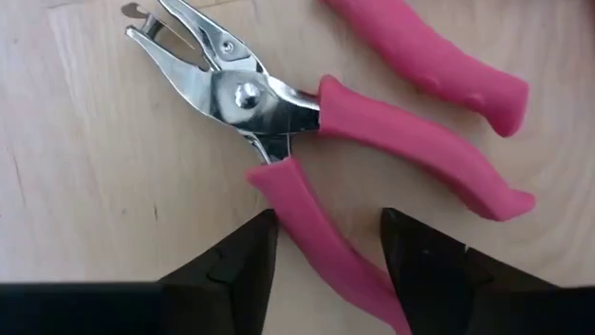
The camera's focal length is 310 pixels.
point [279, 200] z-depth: 0.090 m.
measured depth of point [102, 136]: 0.101 m.
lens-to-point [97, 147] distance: 0.102 m.
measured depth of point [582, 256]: 0.106 m.
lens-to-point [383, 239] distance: 0.104 m.
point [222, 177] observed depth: 0.103 m.
